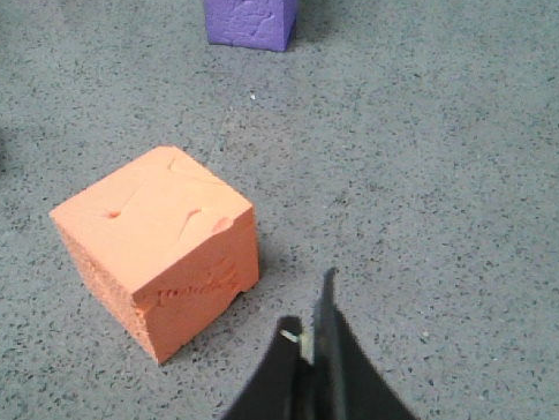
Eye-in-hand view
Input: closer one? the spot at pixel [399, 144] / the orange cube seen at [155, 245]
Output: Between the spot at pixel [399, 144] and the orange cube seen at [155, 245], the one more in the foreground is the orange cube seen at [155, 245].
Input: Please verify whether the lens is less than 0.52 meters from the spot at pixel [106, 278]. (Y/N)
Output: Y
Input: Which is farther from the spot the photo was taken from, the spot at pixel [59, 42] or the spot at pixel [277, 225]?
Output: Out of the spot at pixel [59, 42] and the spot at pixel [277, 225], the one further from the camera is the spot at pixel [59, 42].
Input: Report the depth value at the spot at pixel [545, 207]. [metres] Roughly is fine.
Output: Relative to the camera, the spot at pixel [545, 207] sits at a depth of 0.32 meters.
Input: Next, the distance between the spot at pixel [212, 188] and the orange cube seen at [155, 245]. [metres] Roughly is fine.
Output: From the spot at pixel [212, 188] to the orange cube seen at [155, 245] it is 0.04 meters.
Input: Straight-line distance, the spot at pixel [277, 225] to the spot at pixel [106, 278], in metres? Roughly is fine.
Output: Taking depth into account, the spot at pixel [277, 225] and the spot at pixel [106, 278] are 0.11 meters apart.
